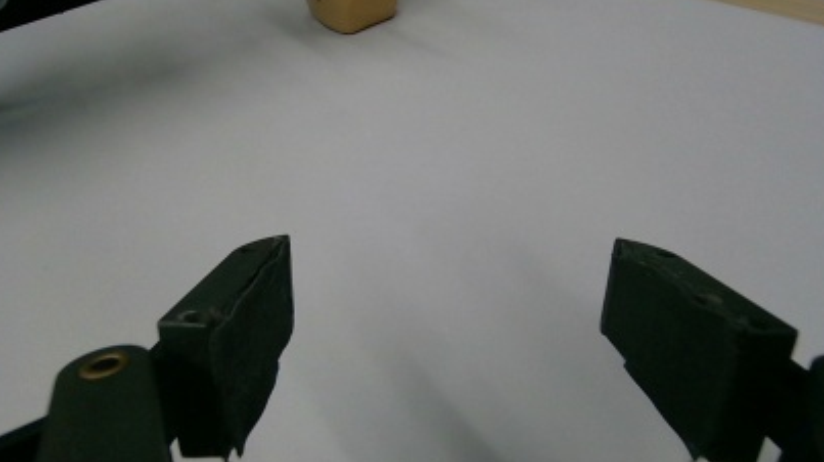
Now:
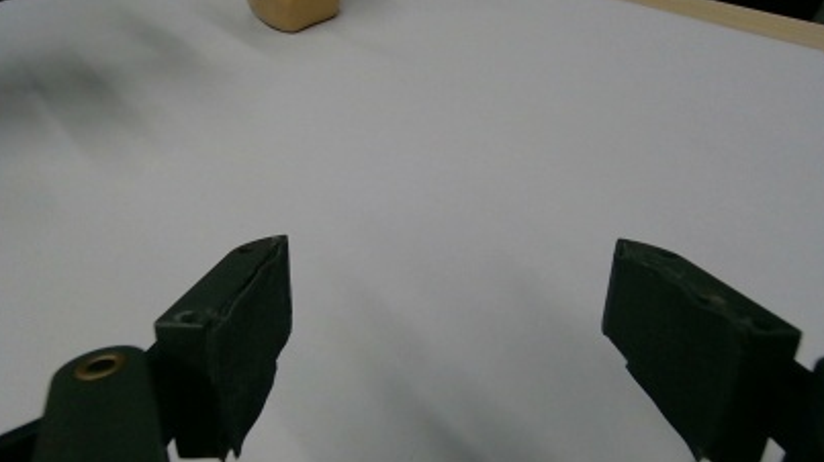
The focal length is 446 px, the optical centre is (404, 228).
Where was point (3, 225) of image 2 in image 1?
[77, 218]
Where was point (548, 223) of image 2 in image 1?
[606, 242]
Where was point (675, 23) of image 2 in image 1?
[760, 24]
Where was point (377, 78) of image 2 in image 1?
[431, 82]
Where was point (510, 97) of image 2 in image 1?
[569, 104]
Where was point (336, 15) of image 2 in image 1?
[393, 16]
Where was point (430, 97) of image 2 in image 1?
[485, 102]
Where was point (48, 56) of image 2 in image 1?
[123, 56]
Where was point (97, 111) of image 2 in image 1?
[163, 110]
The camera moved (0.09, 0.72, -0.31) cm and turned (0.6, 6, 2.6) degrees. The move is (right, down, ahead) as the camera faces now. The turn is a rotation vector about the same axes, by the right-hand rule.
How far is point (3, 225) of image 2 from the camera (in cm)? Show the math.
Same point in image 1: (77, 218)
Lens distortion: small
With the camera's turn undone = (77, 218) rotated by (-0.6, -6, -2.6) degrees = (-1, 239)
Shift in y = 239 − 225 = 14 px
Pixels from centre = 239 − 228 = 11 px
Depth = (focal length × move down − pixels from centre × move ahead) / shift = (446 × 0.72 − 11 × (-0.31)) / 14 = (321.12 − (-3.41)) / 14 = 324.53 / 14 = 23.2 cm
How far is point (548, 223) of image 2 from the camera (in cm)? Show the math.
Same point in image 1: (606, 242)
Lens distortion: small
With the camera's turn undone = (606, 242) rotated by (-0.6, -6, -2.6) degrees = (553, 238)
Shift in y = 238 − 223 = 15 px
Pixels from centre = 238 − 228 = 10 px
Depth = (focal length × move down − pixels from centre × move ahead) / shift = (446 × 0.72 − 10 × (-0.31)) / 15 = (321.12 − (-3.1)) / 15 = 324.22 / 15 = 21.6 cm
